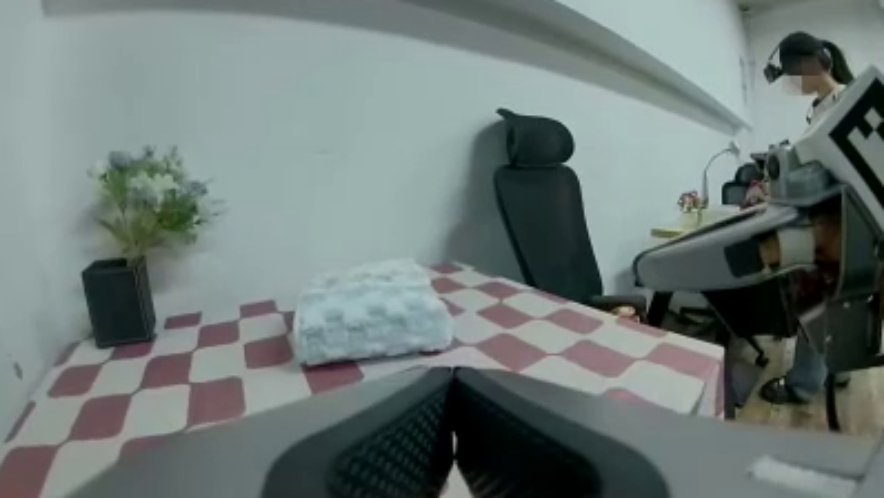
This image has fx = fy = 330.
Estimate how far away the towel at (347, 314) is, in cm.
40.6
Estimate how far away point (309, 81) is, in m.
0.67
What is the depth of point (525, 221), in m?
0.80
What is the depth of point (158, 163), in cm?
47.2
